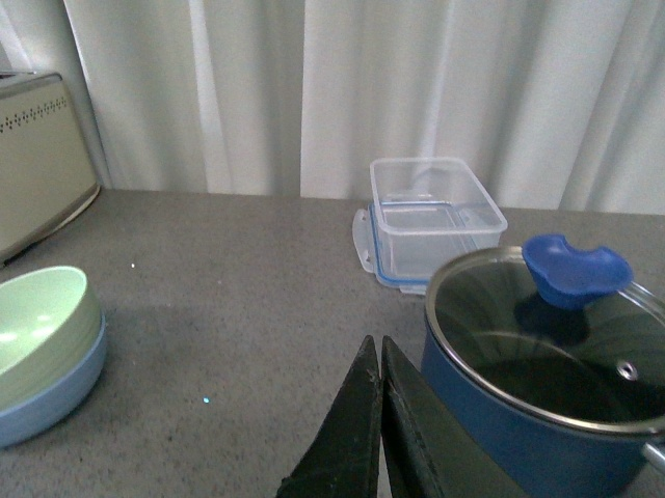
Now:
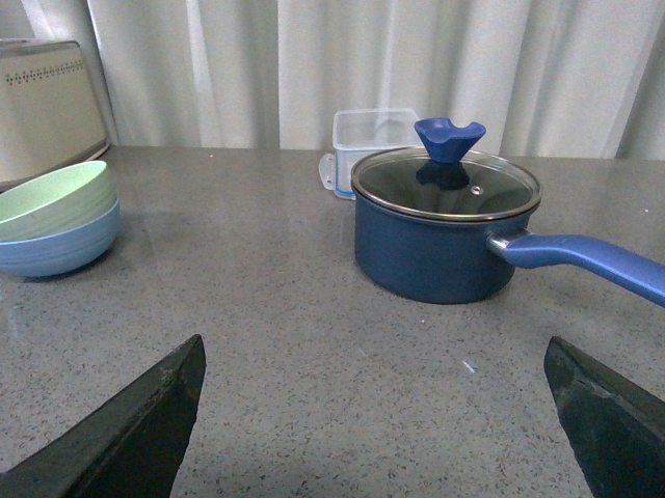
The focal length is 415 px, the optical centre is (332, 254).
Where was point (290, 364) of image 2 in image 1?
out of view
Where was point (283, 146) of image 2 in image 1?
[304, 194]
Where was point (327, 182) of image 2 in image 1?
[366, 260]
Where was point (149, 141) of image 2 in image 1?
[146, 184]
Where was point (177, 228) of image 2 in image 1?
[182, 338]
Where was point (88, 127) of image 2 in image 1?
[74, 174]
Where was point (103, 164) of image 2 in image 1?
[83, 279]
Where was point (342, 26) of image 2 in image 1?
[380, 57]
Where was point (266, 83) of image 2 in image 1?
[286, 121]
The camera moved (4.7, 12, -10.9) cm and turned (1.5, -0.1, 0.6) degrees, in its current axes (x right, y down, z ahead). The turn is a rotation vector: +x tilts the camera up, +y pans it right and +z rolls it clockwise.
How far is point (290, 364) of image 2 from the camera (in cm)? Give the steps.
In image 1: out of view, so can't triangulate
Estimated depth ≈ 30.3 cm
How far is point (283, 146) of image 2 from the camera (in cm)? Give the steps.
In image 1: (304, 194)
Lens distortion: small
Corrected for the turn = (304, 194) rotated by (-1.5, 0.1, -0.6) degrees = (304, 205)
Parallax in y = 205 - 146 = 59 px
Pixels from centre = 205 - 254 = -49 px
Depth = (focal length * move down - pixels from centre * move ahead) / parallax = (415 * 12 - (-49) * (-10.9)) / 59 = (4980 - 534.1) / 59 = 4445.9 / 59 = 75.4 cm
